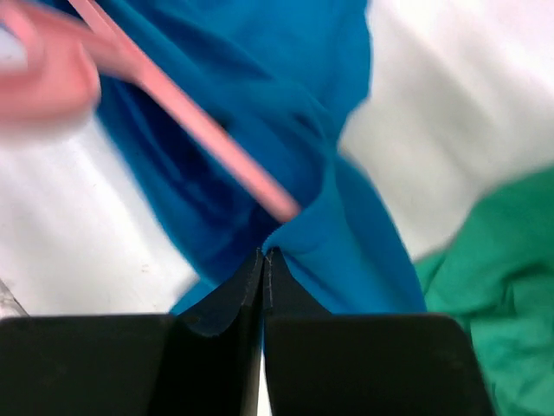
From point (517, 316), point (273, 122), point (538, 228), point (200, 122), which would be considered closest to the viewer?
point (200, 122)

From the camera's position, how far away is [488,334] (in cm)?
29.8

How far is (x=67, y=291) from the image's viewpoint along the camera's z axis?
291 mm

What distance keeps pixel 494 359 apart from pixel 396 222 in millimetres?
147

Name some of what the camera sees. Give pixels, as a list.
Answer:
- hanger (199, 130)
- t-shirt (347, 226)

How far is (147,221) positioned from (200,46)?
15.9 centimetres

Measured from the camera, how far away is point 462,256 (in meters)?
0.323

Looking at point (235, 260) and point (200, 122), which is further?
point (235, 260)

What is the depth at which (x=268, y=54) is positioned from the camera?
30.9cm

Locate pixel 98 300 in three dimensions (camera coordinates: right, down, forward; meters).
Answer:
(-0.156, 0.077, 0.292)

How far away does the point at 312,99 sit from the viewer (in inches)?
11.64

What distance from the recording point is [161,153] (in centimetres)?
25.4

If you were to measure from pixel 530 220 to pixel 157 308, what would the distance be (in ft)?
1.172

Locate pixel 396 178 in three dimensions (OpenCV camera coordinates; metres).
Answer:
(0.117, -0.032, 0.338)

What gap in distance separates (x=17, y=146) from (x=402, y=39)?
38.6cm

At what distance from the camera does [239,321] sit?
72 mm

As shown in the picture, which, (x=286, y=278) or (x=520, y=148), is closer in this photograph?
(x=286, y=278)

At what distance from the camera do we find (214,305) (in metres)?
0.084
